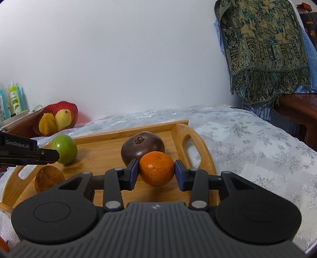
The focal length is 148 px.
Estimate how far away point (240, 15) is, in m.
0.43
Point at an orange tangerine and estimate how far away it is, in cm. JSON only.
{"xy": [156, 171], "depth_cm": 12.3}
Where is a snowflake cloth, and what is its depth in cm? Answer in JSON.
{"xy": [257, 151], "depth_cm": 22.0}
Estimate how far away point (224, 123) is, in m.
0.36
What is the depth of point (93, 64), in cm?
59.2
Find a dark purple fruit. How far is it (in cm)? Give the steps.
Pixel: (142, 148)
Edge pixels: (120, 154), (161, 139)
Size in pixels = √((161 - 120)² + (154 - 139)²) = 44 px
Physical size ≈ 6.4 cm
Depth = focal length · physical size / size in pixels = 148 · 6.4 / 44 = 21.5 cm
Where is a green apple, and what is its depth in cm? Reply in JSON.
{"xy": [64, 148], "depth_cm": 23.7}
